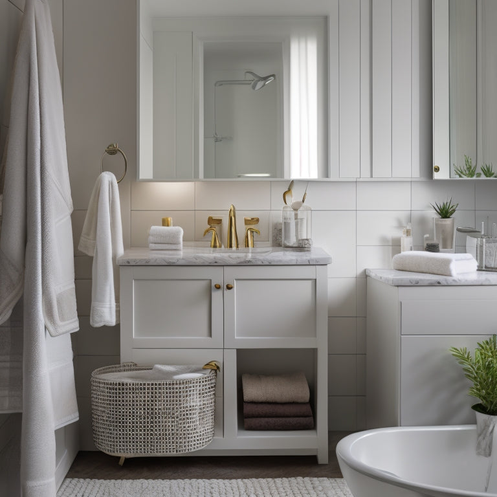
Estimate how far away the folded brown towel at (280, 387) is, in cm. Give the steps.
Edges: (242, 387), (309, 388)
True span ≈ 28.0 cm
Span in the image = √((309 − 242)² + (388 − 387)²) = 67 px
Focal length ≈ 510 px
Distance from the camera = focal length × true span / span in the image = 510 × 28.0 / 67 = 213.1 cm
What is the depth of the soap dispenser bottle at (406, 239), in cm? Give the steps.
Edges: (406, 224), (406, 251)
True span ≈ 12.7 cm
Span in the image = 251 − 224 = 27 px
Distance from the camera = focal length × true span / span in the image = 510 × 12.7 / 27 = 239.9 cm
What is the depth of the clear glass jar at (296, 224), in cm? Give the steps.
Edges: (301, 205), (301, 248)
True span ≈ 20.0 cm
Span in the image = 248 − 205 = 43 px
Distance from the camera = focal length × true span / span in the image = 510 × 20.0 / 43 = 237.2 cm
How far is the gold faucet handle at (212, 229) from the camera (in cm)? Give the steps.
Edges: (212, 216), (212, 248)
True span ≈ 14.6 cm
Span in the image = 248 − 216 = 32 px
Distance from the camera = focal length × true span / span in the image = 510 × 14.6 / 32 = 232.7 cm
